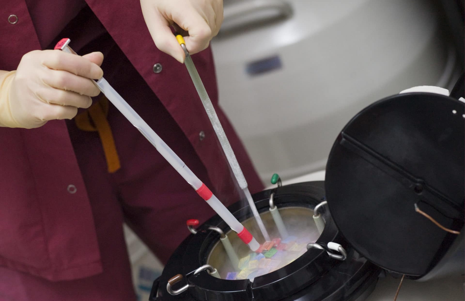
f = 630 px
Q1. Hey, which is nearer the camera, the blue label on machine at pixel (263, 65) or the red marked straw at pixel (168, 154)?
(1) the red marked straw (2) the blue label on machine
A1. 1

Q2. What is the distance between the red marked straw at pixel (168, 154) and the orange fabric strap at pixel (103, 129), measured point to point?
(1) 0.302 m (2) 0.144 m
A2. 1

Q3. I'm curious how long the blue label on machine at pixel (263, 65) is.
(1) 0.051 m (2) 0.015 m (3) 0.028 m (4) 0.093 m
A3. 4

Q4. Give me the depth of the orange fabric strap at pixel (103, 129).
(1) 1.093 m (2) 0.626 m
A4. 1

